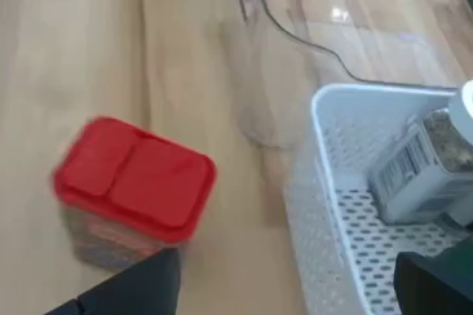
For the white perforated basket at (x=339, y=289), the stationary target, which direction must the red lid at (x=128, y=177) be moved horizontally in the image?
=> right
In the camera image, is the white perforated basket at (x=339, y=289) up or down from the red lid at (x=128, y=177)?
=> down
